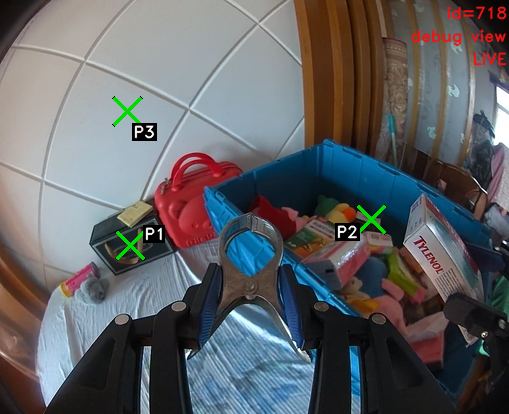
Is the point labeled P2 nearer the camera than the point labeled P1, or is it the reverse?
The point labeled P2 is nearer.
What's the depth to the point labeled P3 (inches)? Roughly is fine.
That's 18 in.
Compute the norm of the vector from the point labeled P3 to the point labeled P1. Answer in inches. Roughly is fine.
approx 17 in
